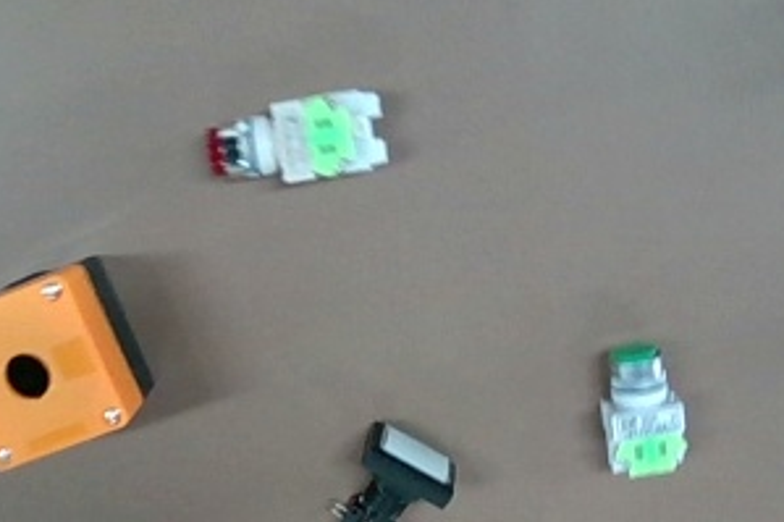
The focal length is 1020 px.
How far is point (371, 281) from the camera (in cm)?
51.9
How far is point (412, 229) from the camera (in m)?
0.510
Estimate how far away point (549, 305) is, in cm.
52.1
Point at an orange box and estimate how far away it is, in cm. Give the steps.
Pixel: (45, 365)
Opposite edges: (7, 286), (77, 442)
Span in pixels = √((77 − 7)² + (442 − 286)²) = 171 px
Real span ≈ 7.8 cm
Distance from the camera = focal length × real span ÷ span in pixels = 1020 × 7.8 ÷ 171 = 46.5 cm
